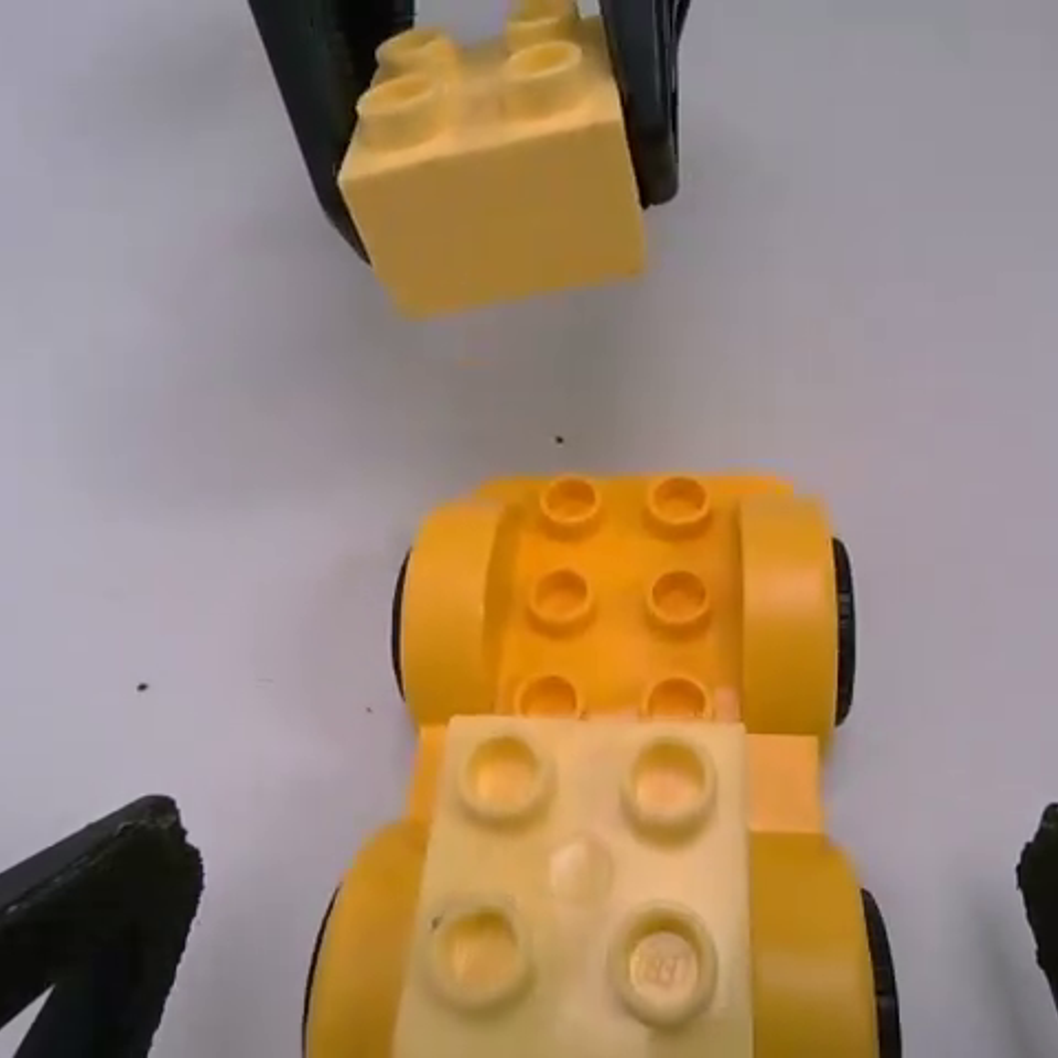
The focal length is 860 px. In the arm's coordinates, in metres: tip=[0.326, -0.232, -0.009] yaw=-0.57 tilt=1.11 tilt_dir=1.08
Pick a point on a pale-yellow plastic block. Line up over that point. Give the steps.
Pale-yellow plastic block: pixel (585, 887)
Going straight down, the gripper lands at: (605, 849)
Gap right in the picture ~ 0.000 m
Gap up in the picture ~ -0.007 m
Picture right, in the arm's axes = (cos(yaw), sin(yaw)) = (cos(-0.57), sin(-0.57)) = (0.842, -0.540)
Picture up, in the arm's axes = (-sin(yaw), cos(yaw)) = (0.540, 0.842)
Move = gap right * picture right + gap up * picture up = 0.000 * (0.842, -0.540) + (-0.007) * (0.540, 0.842) = (-0.004, -0.006) m
Target = tip + move = (0.326, -0.232) + (-0.004, -0.006) = (0.322, -0.238) m
Length of the move = sqrt((-0.004)**2 + (-0.006)**2) = 0.007 m
Already lined up (within 0.02 m)? 0.007 < 0.02, so yes
